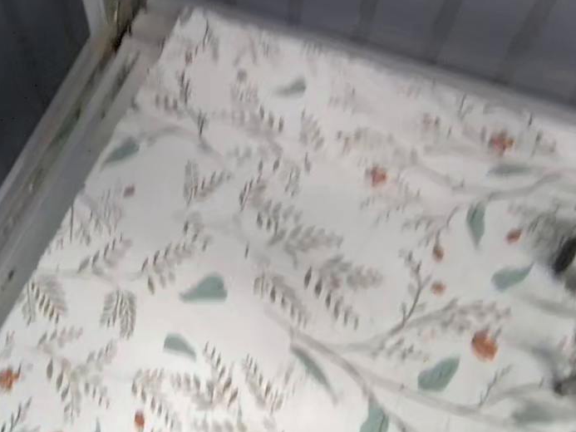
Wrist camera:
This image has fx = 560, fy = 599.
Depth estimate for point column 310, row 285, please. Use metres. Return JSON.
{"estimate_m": 0.363}
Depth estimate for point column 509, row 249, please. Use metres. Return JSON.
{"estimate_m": 0.394}
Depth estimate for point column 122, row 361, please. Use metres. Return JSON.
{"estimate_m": 0.322}
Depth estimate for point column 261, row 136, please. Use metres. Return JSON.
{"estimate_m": 0.419}
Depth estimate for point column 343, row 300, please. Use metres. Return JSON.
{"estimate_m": 0.361}
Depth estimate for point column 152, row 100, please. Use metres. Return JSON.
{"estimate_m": 0.426}
